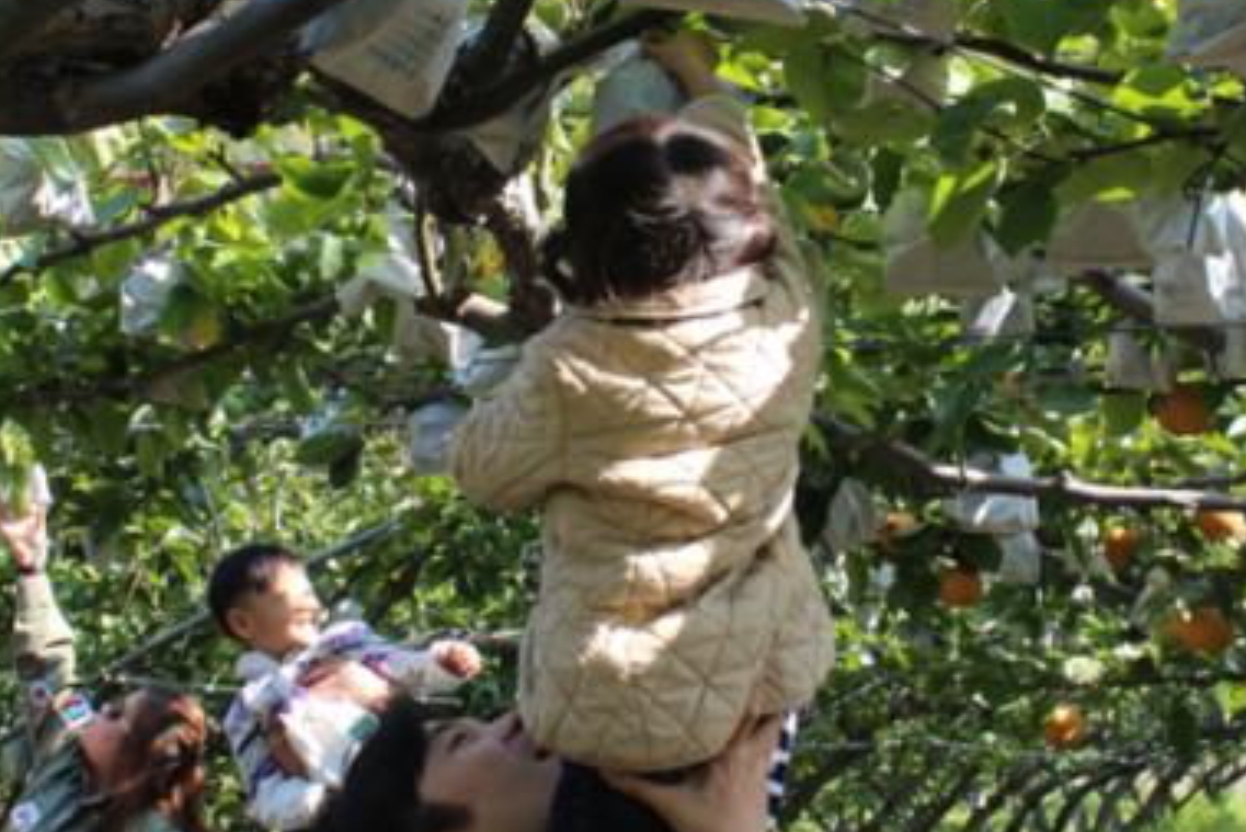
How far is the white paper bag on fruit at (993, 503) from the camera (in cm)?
585.5
